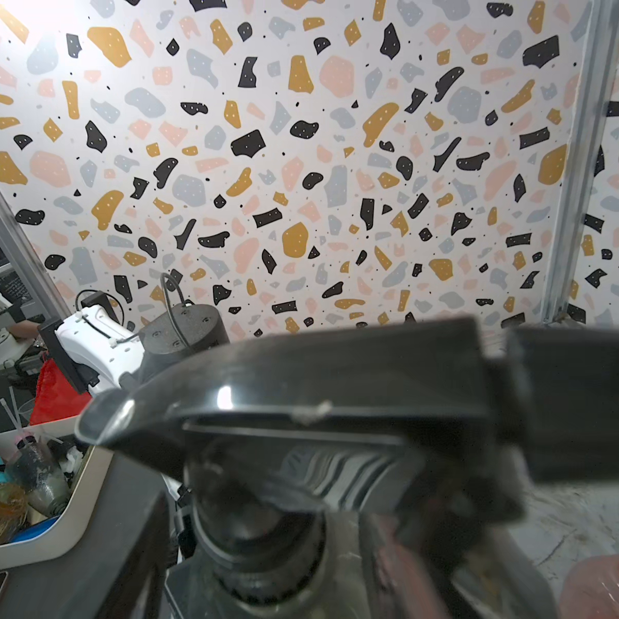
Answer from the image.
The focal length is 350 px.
**fingers -> the pink bottle: lateral, vertical, depth? (in mm) Leave out the unit. Count left and down and forward as positive.**
-322, 272, 119

